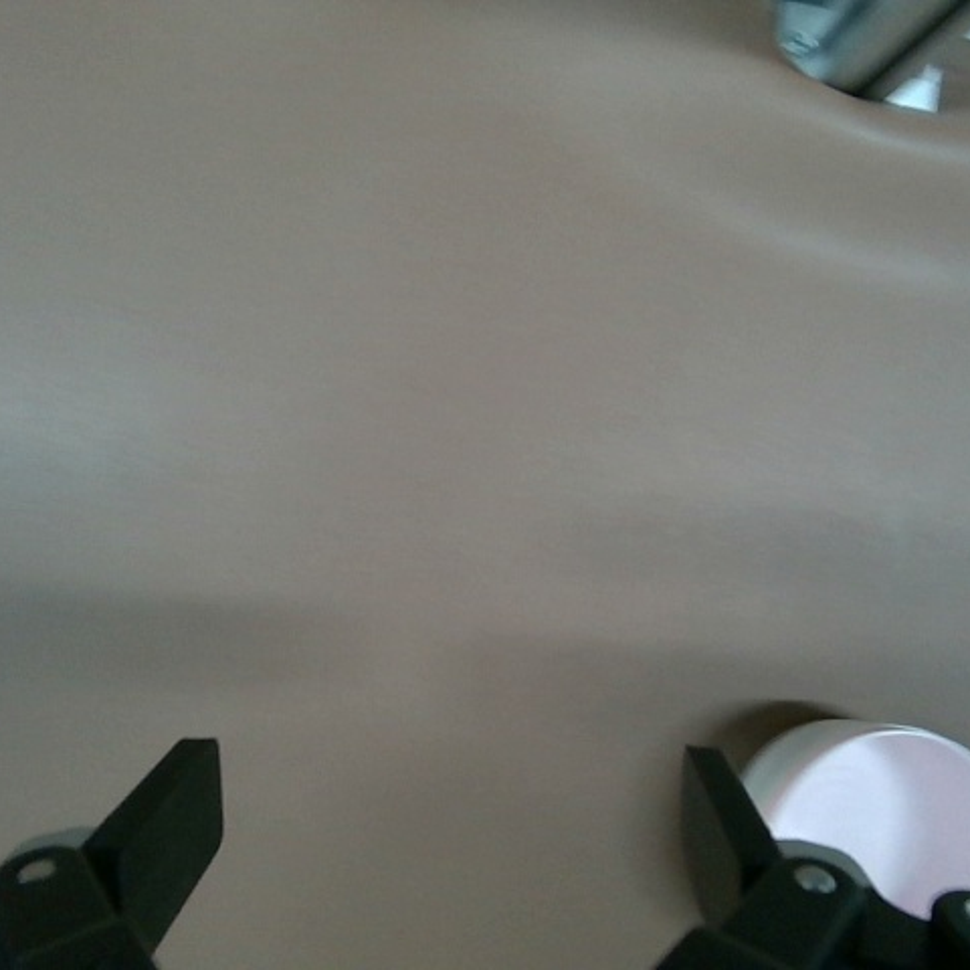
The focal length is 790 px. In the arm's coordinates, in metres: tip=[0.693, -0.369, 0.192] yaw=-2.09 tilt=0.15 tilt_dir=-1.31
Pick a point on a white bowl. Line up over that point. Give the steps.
White bowl: at (896, 797)
Spot straight below the gripper: (435, 642)
Error right in the image ≈ 0.211 m
Error up in the image ≈ -0.079 m
Image right, in the arm's axes = (cos(yaw), sin(yaw)) = (cos(-2.09), sin(-2.09)) = (-0.496, -0.868)
Image up, in the arm's axes = (-sin(yaw), cos(yaw)) = (0.868, -0.496)
Move = error right × image right + error up × image up = 0.211 × (-0.496, -0.868) + (-0.079) × (0.868, -0.496) = (-0.173, -0.144) m
New position = tip + move = (0.693, -0.369) + (-0.173, -0.144) = (0.520, -0.513) m
Distance to move = √((-0.173)² + (-0.144)²) = 0.225 m
Lined up already (within 0.02 m)? 0.225 ≥ 0.02, so no
